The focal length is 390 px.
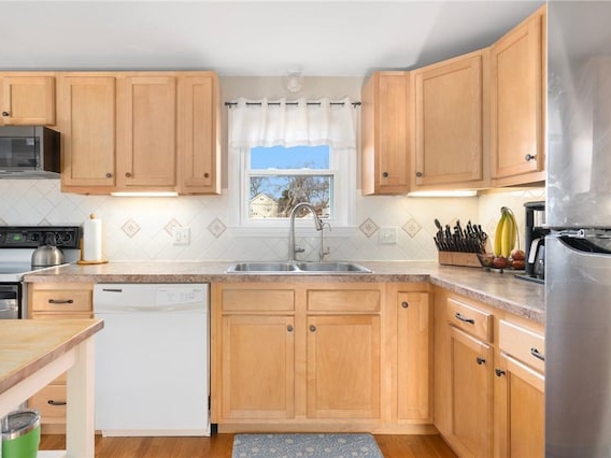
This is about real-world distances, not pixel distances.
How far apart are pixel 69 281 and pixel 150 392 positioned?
2.52 feet

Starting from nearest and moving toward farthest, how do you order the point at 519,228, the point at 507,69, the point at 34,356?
1. the point at 34,356
2. the point at 507,69
3. the point at 519,228

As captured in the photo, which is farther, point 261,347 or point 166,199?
point 166,199

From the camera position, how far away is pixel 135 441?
2.15 meters

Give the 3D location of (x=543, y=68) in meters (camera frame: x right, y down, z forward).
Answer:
(1.07, -0.72, 1.76)

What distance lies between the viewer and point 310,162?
2.91 m

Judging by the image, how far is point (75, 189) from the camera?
2480 mm

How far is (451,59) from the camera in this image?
2.31 meters

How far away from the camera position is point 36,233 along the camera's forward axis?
2.64 metres

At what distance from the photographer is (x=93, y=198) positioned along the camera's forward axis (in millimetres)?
2751

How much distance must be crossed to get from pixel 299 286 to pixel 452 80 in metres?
1.52

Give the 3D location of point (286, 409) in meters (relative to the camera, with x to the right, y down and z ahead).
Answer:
(-0.11, 1.02, 2.18)

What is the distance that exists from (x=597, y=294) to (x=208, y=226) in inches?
93.0

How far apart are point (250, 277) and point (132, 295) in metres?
0.66

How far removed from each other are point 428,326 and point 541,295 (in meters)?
0.75

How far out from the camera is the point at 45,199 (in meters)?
2.73

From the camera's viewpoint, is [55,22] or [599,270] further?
[55,22]

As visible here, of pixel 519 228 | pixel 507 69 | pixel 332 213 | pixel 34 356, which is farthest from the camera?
pixel 332 213

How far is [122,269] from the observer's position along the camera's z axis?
2366 millimetres

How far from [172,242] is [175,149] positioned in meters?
0.69

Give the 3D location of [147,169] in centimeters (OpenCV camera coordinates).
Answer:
(-102, -38, 247)

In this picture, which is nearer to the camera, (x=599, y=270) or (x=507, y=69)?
(x=599, y=270)

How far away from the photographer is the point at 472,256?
7.96 feet
